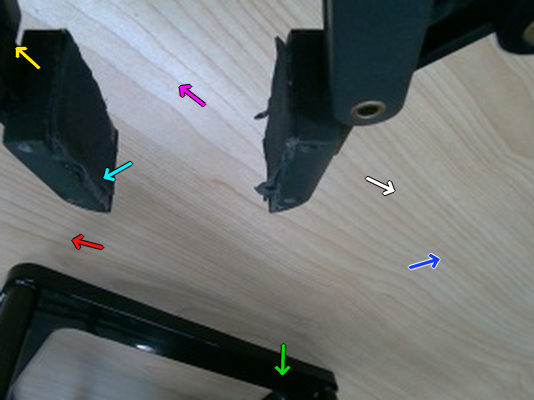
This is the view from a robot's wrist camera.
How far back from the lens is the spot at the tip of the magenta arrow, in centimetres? 18.3cm
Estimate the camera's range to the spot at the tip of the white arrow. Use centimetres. 24.7cm
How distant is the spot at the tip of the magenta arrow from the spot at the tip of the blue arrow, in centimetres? 21.1cm
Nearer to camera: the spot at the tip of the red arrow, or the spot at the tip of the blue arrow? the spot at the tip of the red arrow
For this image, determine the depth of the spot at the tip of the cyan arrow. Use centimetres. 9.1cm
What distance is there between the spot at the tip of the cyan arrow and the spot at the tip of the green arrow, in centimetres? 26.9cm
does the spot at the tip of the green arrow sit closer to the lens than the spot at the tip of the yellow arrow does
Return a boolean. false
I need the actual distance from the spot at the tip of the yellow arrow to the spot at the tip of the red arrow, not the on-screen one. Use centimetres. 17.0cm
